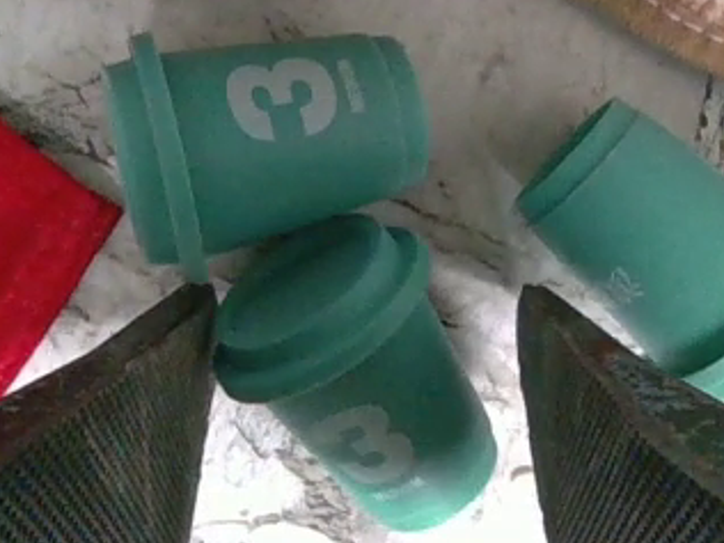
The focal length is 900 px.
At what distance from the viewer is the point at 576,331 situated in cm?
11.9

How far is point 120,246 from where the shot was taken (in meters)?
0.15

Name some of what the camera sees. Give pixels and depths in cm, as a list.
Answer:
- others [271, 134]: 12.0 cm

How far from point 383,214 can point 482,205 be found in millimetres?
17

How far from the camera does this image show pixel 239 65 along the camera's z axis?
12.2 centimetres

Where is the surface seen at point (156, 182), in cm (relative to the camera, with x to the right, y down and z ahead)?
(-2.7, -1.2, 11.8)

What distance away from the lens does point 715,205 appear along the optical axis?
0.13m

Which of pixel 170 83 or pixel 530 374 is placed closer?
pixel 170 83

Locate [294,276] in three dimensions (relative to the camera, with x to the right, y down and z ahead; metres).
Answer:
(-0.010, 0.000, 0.136)

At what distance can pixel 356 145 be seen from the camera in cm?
12.5

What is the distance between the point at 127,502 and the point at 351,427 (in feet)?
0.12

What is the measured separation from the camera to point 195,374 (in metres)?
0.14

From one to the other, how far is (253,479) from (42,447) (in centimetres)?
8.2

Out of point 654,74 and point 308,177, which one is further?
point 654,74

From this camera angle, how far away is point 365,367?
0.13 meters

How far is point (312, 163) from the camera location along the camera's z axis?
0.12 meters

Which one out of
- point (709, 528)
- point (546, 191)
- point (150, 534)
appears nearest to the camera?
point (709, 528)

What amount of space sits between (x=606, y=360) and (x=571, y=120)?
0.06 m
